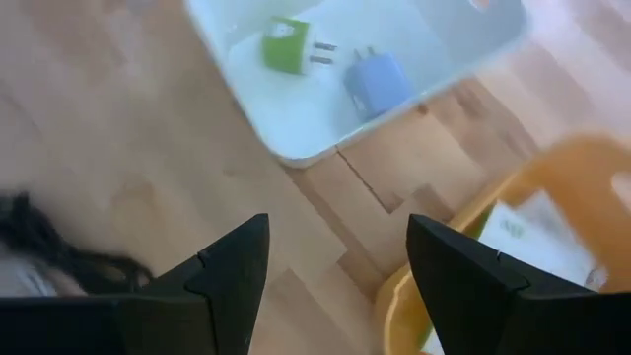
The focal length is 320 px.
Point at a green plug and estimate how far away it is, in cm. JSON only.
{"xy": [287, 45], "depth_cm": 24.3}
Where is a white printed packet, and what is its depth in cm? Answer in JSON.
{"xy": [537, 232], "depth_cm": 25.0}
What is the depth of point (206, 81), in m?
0.267
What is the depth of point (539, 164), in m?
0.237
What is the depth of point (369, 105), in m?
0.246
